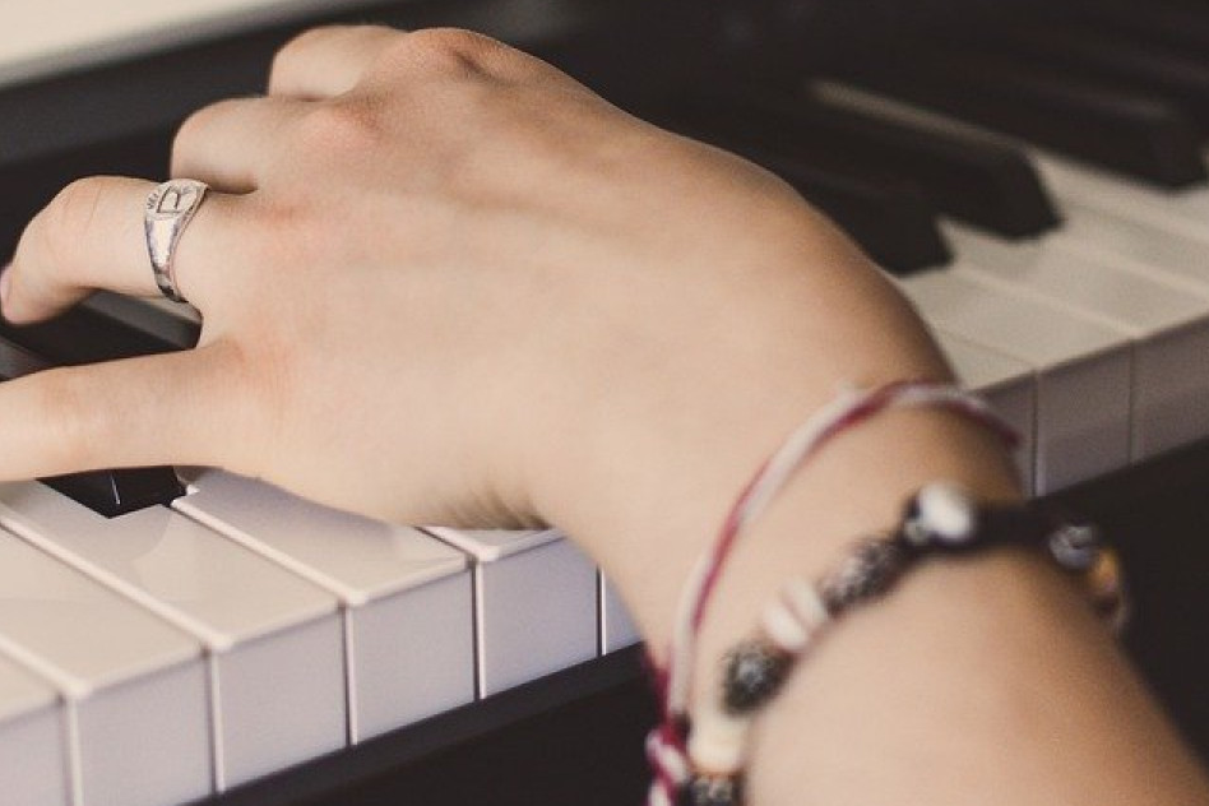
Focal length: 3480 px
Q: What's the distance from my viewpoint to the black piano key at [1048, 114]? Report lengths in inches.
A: 28.8 inches, roughly.
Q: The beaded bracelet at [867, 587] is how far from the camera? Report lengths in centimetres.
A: About 50.6 centimetres from the camera.
